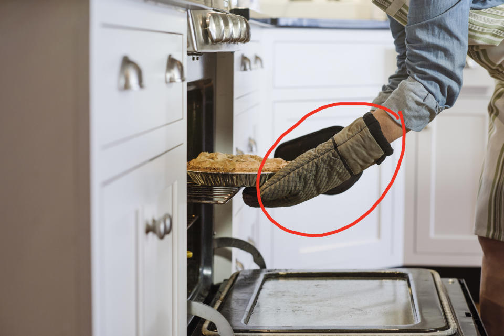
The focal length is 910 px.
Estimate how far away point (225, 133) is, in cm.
234.4
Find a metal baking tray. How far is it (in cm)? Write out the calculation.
Location: (228, 179)
Opposite edges: (189, 176), (272, 175)
Size in pixels = √((272 - 189)² + (176 - 175)²) = 83 px
True size ≈ 18.0 cm
Distance = focal length · true size / size in pixels = 910 · 18.0 / 83 = 197.3 cm
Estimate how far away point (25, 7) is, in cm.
144.1
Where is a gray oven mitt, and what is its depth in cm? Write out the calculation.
Location: (324, 165)
Opposite edges: (250, 205), (382, 133)
Size in pixels = √((382 - 250)² + (205 - 133)²) = 150 px
True size ≈ 31.0 cm
Distance = focal length · true size / size in pixels = 910 · 31.0 / 150 = 188.1 cm
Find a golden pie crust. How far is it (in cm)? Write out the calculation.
Location: (233, 163)
Opposite edges: (187, 163), (286, 164)
Size in pixels = √((286 - 187)² + (164 - 163)²) = 99 px
True size ≈ 21.9 cm
Distance = focal length · true size / size in pixels = 910 · 21.9 / 99 = 201.3 cm
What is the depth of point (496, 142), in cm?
219.2
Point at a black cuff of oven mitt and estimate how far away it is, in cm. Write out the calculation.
Location: (378, 136)
Opposite edges: (367, 112), (387, 156)
Size in pixels = √((387 - 367)² + (156 - 112)²) = 48 px
True size ≈ 9.7 cm
Distance = focal length · true size / size in pixels = 910 · 9.7 / 48 = 183.9 cm
